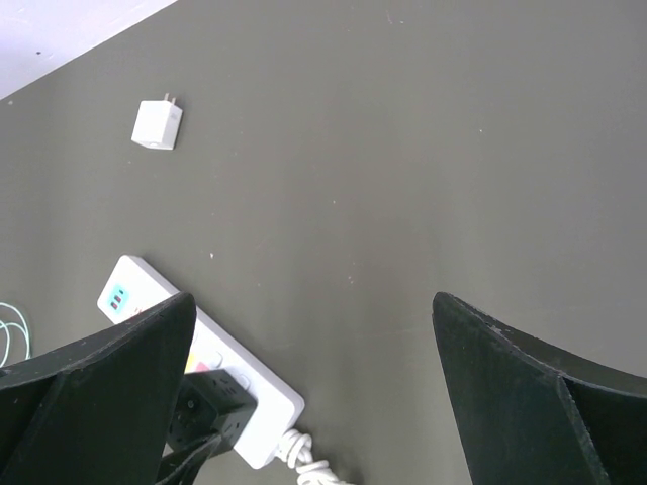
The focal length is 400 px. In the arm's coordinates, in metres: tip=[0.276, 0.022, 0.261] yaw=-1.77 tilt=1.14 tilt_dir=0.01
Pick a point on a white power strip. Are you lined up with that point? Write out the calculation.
White power strip: pixel (135, 287)
Where the gripper would land if lowered vertically: (424, 322)
Error right in the image ≈ -0.342 m
Error up in the image ≈ 0.044 m
Image right, in the arm's axes = (cos(yaw), sin(yaw)) = (cos(-1.77), sin(-1.77)) = (-0.198, -0.980)
Image up, in the arm's axes = (-sin(yaw), cos(yaw)) = (0.980, -0.198)
Move = error right * image right + error up * image up = -0.342 * (-0.198, -0.980) + 0.044 * (0.980, -0.198) = (0.111, 0.326) m
Target = tip + move = (0.276, 0.022) + (0.111, 0.326) = (0.387, 0.348) m
Length of the move = sqrt(0.111^2 + 0.326^2) = 0.344 m
Lined up (within 0.02 m)? 0.344 >= 0.02, so no
